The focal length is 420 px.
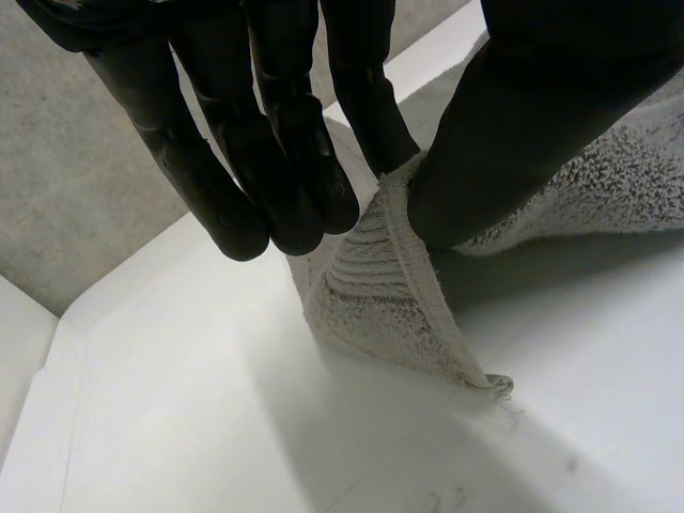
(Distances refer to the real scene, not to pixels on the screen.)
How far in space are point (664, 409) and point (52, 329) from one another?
2.069ft

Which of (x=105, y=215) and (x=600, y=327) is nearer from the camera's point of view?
(x=600, y=327)

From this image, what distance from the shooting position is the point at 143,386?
318mm

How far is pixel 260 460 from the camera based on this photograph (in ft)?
0.69

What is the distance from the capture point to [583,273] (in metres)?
0.20

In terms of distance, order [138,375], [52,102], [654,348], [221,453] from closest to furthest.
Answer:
[654,348], [221,453], [138,375], [52,102]

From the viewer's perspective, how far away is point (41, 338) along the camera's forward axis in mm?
507

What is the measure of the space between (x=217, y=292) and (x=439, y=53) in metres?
0.47

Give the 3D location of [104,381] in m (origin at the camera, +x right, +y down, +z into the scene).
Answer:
(-0.204, 0.103, 0.355)

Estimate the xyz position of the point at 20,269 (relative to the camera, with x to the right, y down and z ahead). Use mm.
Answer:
(-427, 13, 551)

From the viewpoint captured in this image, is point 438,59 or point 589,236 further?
point 438,59

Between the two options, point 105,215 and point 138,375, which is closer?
point 138,375

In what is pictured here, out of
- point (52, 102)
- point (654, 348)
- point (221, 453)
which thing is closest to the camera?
point (654, 348)

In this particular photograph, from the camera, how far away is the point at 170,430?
0.27 meters

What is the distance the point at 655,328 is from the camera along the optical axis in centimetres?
17.1

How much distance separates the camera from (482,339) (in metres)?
0.20

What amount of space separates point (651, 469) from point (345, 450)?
115 millimetres

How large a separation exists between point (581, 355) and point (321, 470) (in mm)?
124

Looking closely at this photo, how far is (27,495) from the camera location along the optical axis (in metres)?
0.28

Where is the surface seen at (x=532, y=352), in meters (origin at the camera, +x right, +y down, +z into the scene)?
(0.083, 0.040, 0.183)

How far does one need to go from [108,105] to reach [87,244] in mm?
190

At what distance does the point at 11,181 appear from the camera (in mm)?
519

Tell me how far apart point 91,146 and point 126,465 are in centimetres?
44.0
